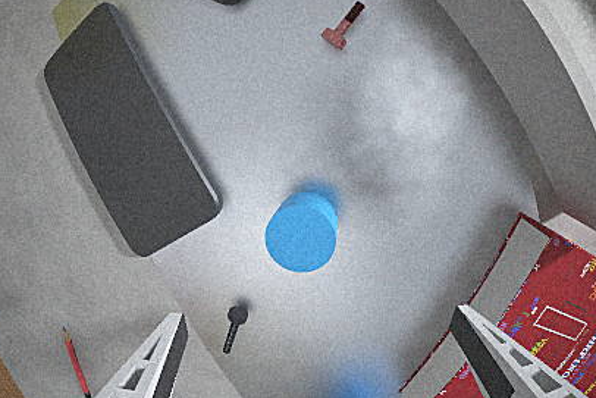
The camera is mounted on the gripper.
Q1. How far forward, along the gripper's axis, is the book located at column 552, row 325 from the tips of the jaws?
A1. 18 mm

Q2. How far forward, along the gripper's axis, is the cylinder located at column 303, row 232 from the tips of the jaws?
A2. 57 mm

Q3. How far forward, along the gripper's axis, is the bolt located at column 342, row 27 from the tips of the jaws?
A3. 78 mm

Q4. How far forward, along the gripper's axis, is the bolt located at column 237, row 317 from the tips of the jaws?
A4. 75 mm

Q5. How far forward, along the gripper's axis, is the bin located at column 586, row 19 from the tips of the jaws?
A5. 57 mm

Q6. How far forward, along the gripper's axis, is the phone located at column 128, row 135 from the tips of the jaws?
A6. 98 mm

